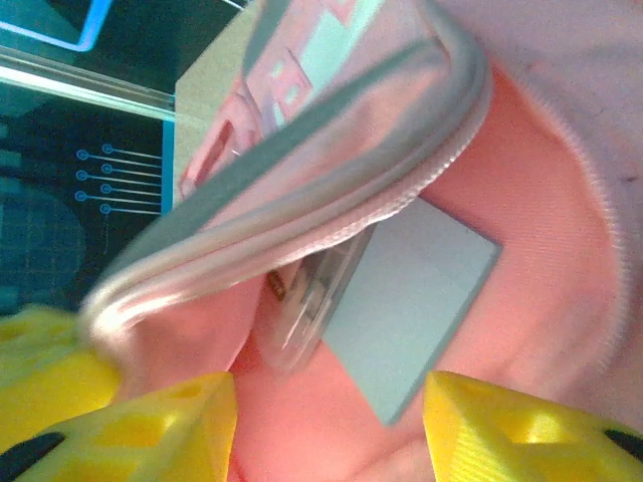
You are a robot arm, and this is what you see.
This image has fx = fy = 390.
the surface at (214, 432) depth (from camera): 7.8 centimeters
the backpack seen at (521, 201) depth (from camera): 12.7 centimeters
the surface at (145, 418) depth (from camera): 7.1 centimeters
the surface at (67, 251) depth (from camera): 66.0 centimeters
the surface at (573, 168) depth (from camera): 11.5 centimeters
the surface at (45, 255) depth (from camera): 63.9 centimeters
